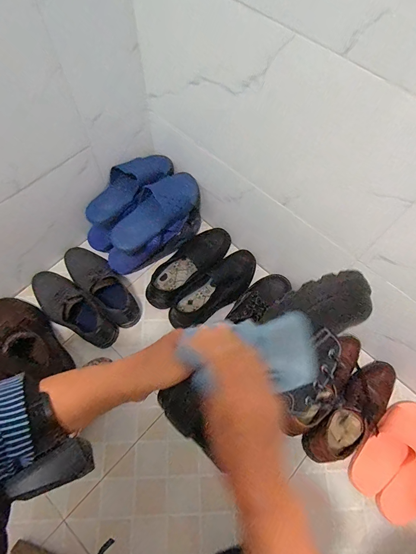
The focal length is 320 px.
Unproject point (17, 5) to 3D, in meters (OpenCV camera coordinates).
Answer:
(-0.273, -0.389, 0.459)

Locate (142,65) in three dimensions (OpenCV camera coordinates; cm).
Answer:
(-13.5, -43.7, 66.5)

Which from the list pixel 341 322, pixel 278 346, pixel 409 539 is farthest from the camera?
pixel 409 539

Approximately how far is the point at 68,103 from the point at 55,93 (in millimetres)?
33

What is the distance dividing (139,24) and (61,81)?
17.9 cm

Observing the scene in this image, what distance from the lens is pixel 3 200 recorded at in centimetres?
65.2

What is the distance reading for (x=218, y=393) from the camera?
28.5 cm

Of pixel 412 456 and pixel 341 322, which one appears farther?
pixel 412 456

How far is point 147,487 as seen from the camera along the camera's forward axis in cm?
70.6

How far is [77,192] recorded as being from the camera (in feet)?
2.574

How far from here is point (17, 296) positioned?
0.865m

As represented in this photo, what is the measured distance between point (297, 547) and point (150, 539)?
56.2cm

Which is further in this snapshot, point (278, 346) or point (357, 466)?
point (357, 466)

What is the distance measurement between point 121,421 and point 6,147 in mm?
615

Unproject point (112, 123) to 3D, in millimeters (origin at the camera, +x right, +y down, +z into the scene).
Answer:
(-215, -346, 726)

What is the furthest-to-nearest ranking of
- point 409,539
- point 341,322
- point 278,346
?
point 409,539, point 341,322, point 278,346

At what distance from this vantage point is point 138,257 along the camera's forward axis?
827 mm

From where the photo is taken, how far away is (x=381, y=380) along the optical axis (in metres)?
0.746

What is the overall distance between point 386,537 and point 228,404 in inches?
27.03

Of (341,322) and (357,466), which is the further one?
(357,466)

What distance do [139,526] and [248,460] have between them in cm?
57.4

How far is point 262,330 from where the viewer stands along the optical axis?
353mm

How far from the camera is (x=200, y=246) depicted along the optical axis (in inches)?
34.72
